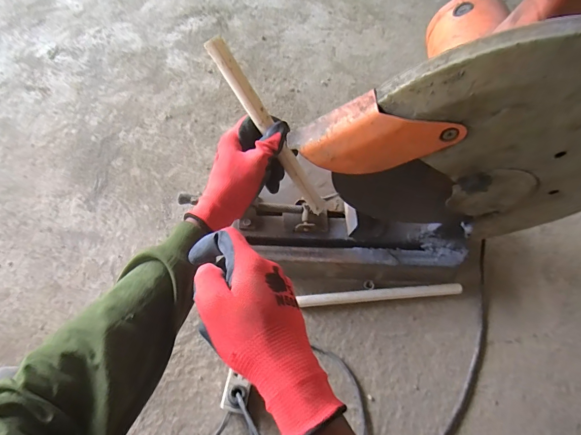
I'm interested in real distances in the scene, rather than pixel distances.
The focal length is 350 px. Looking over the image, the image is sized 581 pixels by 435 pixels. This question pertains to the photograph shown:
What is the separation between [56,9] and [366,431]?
1.426 meters

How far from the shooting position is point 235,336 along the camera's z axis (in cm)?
24.2

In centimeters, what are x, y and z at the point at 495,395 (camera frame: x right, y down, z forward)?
(36.5, 32.1, 65.3)

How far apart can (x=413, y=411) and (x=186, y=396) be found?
1.332 ft

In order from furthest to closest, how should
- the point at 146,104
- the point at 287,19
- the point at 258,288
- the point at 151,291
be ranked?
the point at 287,19
the point at 146,104
the point at 151,291
the point at 258,288

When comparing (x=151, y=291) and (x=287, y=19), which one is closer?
(x=151, y=291)

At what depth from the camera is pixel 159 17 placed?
1.036 m

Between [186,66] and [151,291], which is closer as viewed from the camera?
[151,291]

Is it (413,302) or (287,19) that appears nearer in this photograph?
(413,302)

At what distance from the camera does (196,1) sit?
108.1 centimetres

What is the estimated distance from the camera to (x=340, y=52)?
1017mm

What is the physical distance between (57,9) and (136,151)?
25.91 inches

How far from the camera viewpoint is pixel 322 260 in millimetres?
659

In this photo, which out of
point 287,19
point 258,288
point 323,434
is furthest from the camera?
point 287,19

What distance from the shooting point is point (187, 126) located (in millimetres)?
865

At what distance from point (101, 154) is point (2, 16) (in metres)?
0.669

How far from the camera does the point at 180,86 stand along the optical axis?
923 mm

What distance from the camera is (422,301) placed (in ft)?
2.343

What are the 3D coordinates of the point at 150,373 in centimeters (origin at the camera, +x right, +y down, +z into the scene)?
(-12.7, 14.0, 30.2)

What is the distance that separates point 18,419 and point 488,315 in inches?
29.83

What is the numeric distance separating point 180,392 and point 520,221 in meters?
0.611

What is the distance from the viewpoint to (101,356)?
26.6 cm

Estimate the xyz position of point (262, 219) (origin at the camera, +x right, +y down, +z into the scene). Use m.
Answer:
(-0.056, 0.003, 0.675)
